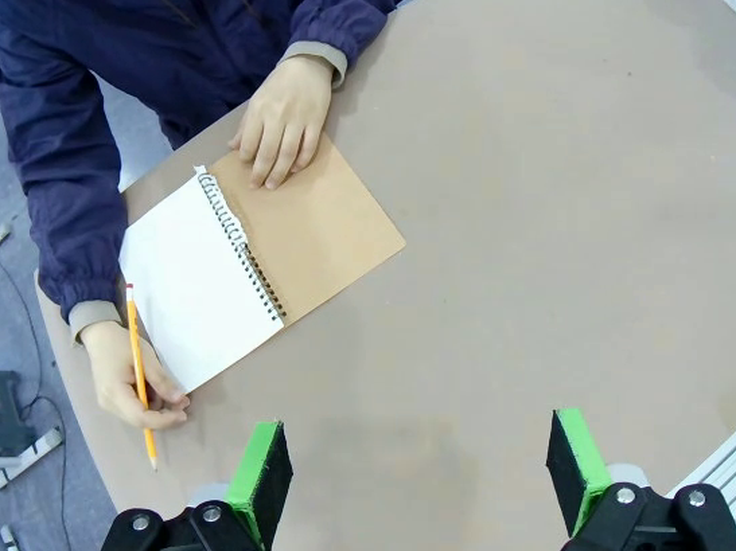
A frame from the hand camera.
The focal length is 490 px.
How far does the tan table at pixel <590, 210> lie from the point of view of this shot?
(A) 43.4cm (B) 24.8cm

(A)

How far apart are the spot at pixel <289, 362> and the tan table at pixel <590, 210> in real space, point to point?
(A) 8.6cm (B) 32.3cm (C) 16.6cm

(B)

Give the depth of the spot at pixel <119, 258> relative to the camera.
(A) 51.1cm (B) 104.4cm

(A)

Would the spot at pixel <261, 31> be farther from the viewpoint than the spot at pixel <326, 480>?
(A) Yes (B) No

(A)

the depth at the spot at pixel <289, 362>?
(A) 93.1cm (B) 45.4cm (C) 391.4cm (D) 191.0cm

(B)

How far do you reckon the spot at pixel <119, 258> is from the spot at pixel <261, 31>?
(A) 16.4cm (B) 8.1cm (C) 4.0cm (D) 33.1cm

(D)

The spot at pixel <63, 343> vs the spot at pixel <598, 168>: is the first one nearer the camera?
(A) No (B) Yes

(A)

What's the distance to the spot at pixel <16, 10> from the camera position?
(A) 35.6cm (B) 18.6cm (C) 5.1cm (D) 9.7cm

(A)

